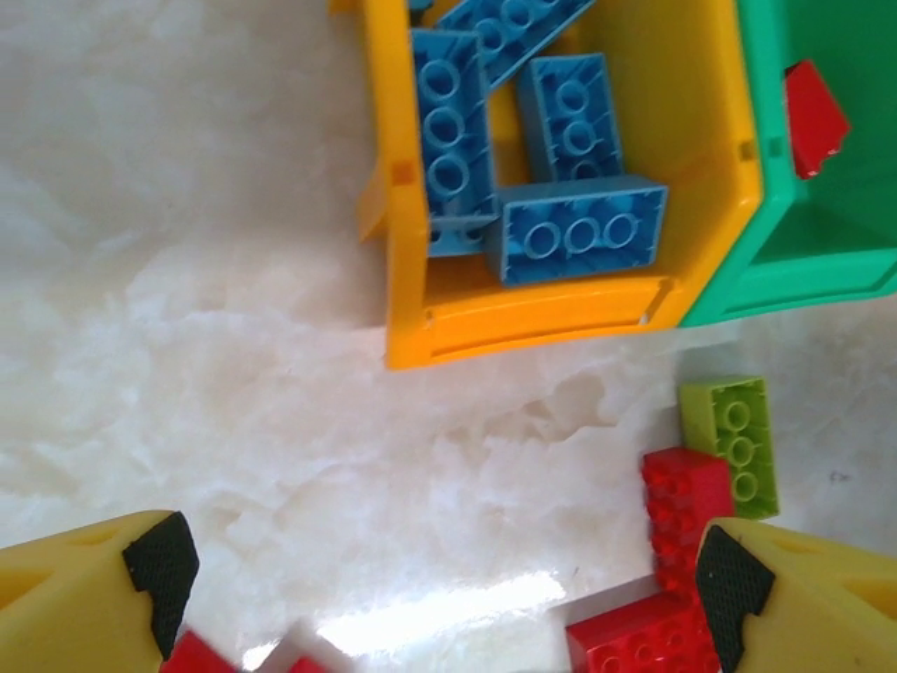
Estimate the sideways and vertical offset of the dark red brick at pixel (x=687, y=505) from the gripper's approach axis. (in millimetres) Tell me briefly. Go 103 mm to the right and 91 mm down.
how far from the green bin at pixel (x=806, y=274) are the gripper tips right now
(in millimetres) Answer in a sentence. From the end effector fingertips to the green bin at pixel (x=806, y=274) it is 209 mm.
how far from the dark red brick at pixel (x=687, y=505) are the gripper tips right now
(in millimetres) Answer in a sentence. From the end effector fingertips to the dark red brick at pixel (x=687, y=505) it is 174 mm.
